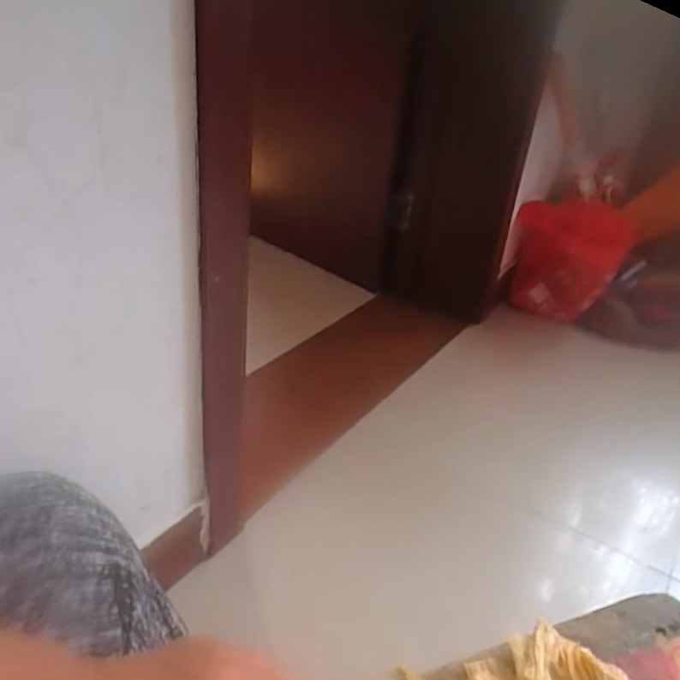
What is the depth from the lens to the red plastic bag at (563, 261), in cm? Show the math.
Opposite edges: (518, 248), (631, 248)
Real size across the line of sight ~ 30.6 cm
Size in the image = 631 - 518 = 113 px
Focal length ~ 600 px
Depth = focal length * real size / size in the image = 600 * 30.6 / 113 = 162.5 cm
